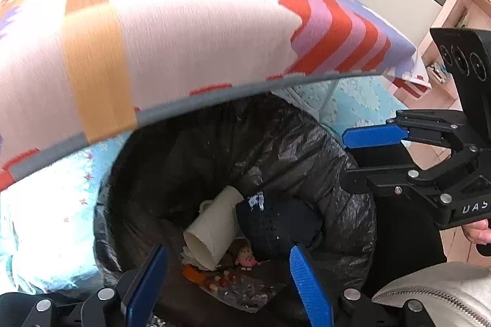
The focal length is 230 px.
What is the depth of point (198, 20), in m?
0.086
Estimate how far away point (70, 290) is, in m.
0.232
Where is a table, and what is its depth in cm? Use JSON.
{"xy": [186, 28], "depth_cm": 8.4}
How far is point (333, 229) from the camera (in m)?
0.234
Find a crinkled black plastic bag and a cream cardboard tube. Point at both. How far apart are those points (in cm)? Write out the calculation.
Crinkled black plastic bag: pixel (333, 159), depth ≈ 22.6 cm
Cream cardboard tube: pixel (212, 230), depth ≈ 25.8 cm
Offset in the image plane ≈ 15.1 cm
Depth offset = 25.8 - 22.6 = 3.2 cm
Total distance = √(offset in the image plane² + depth offset²) = √(15.1² + 3.2²) = 15.4 cm
